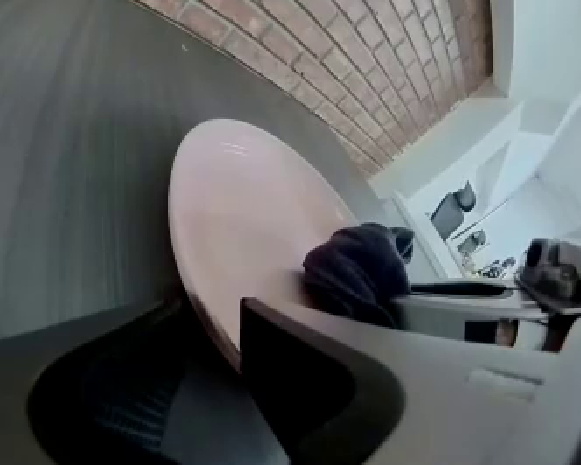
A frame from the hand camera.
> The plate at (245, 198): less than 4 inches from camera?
no
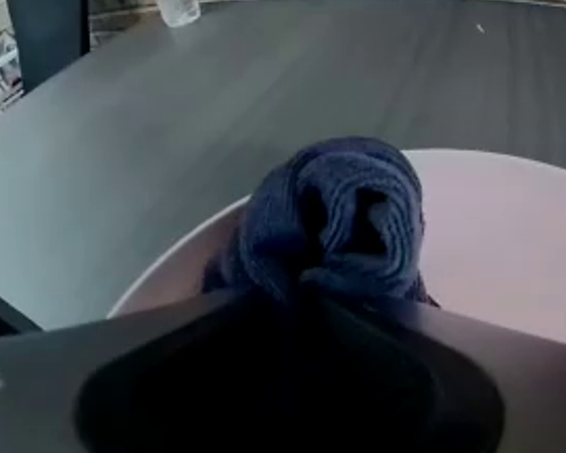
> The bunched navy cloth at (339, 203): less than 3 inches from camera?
no
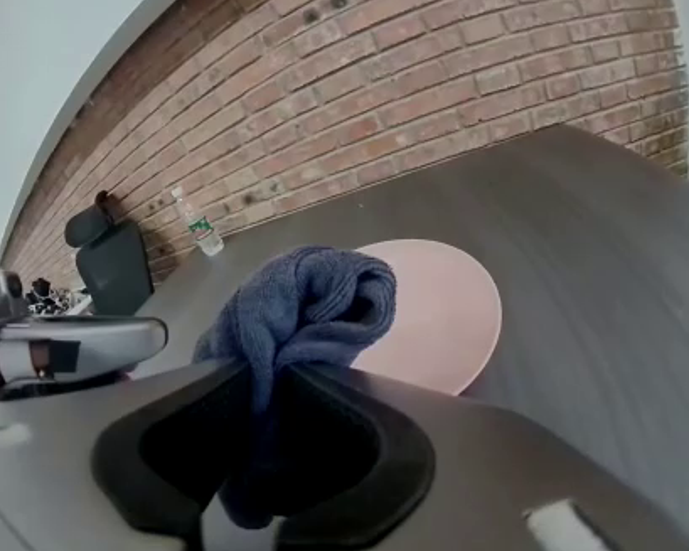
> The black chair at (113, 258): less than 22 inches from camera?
no
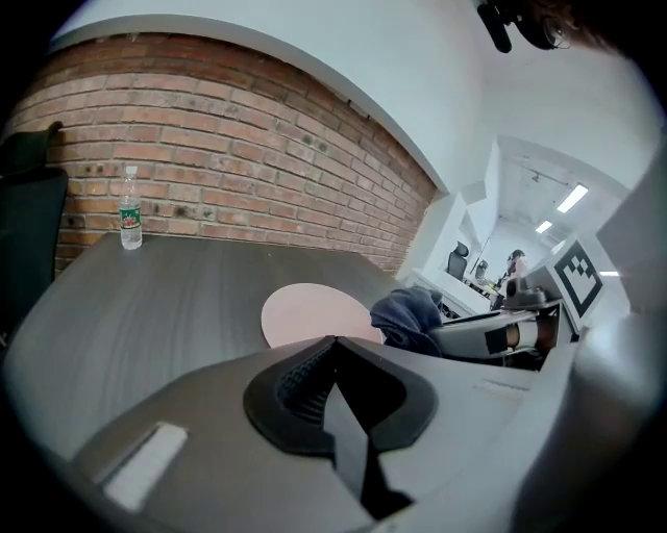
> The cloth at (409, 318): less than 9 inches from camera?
yes
